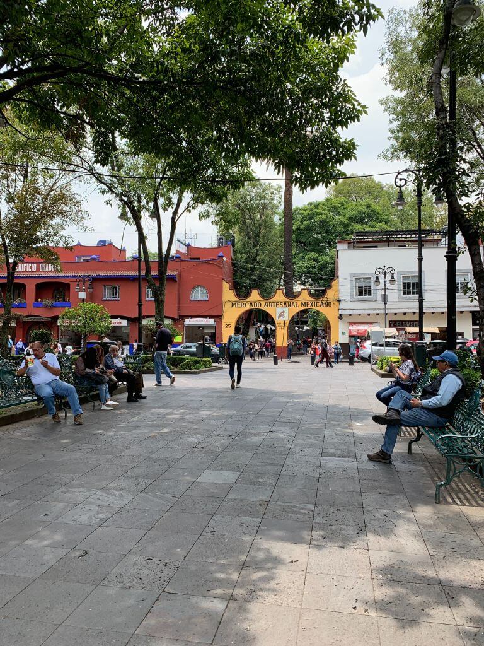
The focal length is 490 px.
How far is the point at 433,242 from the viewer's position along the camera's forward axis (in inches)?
1486

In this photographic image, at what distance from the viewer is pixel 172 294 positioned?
3897 cm

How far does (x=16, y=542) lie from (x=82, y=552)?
56 cm

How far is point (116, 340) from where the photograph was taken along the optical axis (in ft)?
127

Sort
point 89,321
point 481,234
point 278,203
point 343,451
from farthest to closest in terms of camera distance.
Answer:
point 278,203, point 89,321, point 481,234, point 343,451

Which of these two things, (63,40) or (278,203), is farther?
(278,203)

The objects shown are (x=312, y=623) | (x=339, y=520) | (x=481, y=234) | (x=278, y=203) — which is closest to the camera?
(x=312, y=623)

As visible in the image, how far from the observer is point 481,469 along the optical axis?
4.76 meters

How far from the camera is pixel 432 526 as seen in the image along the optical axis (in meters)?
3.91

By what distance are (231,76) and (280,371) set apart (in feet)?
50.1

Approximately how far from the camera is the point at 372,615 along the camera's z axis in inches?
107

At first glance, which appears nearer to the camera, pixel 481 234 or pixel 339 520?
pixel 339 520

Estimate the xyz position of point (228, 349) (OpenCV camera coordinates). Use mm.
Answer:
(-367, 708, 13203)

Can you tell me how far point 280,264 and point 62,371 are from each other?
35.7 metres

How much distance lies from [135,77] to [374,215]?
131ft

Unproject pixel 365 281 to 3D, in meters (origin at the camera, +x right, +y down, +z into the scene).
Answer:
(9.51, -3.22, 37.47)

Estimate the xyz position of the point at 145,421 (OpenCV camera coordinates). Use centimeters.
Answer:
(-162, 166, 820)

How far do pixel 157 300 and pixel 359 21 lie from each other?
13.8 metres

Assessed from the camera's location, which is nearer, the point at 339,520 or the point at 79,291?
the point at 339,520

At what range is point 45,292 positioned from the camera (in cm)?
4081

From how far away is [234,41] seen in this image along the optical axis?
7.70 metres

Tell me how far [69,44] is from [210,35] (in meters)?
2.20

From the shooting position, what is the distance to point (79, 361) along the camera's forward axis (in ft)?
29.6
